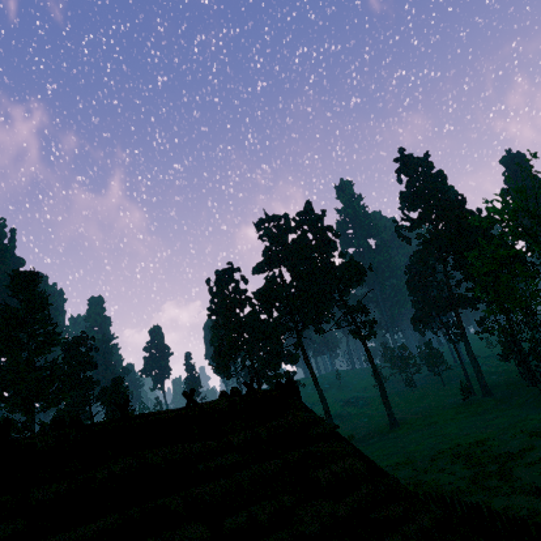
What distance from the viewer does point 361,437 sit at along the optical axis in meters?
59.8

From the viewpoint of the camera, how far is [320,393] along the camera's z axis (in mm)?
56073

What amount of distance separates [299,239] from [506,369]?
143 ft

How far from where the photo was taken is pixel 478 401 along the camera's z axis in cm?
5887

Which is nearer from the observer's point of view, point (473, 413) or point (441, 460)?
point (441, 460)

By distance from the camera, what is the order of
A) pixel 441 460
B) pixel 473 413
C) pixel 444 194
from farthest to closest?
pixel 444 194
pixel 473 413
pixel 441 460

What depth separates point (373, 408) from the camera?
7831 cm

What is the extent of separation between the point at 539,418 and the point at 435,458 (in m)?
11.0

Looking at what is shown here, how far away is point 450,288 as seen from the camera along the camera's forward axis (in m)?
67.4

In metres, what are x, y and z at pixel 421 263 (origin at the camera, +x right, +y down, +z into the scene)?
(24.36, -1.19, 65.39)

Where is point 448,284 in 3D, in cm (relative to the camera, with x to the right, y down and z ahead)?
(2983, 223, 6762)

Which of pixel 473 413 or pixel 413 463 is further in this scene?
pixel 473 413

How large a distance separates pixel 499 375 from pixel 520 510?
6353 cm

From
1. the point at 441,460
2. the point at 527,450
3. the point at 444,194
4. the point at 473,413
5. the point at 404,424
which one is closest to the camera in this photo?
the point at 527,450

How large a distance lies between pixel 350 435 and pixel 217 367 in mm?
21858

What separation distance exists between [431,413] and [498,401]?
361 inches

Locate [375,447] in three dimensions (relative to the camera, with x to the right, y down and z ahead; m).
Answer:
(12.31, 20.34, 47.42)

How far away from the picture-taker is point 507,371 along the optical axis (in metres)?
70.8

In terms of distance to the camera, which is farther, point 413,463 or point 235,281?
point 235,281

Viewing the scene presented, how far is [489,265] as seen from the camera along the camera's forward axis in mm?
46186

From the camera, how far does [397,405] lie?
241ft

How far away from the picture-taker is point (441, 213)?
62.4 m

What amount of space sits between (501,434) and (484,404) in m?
27.0
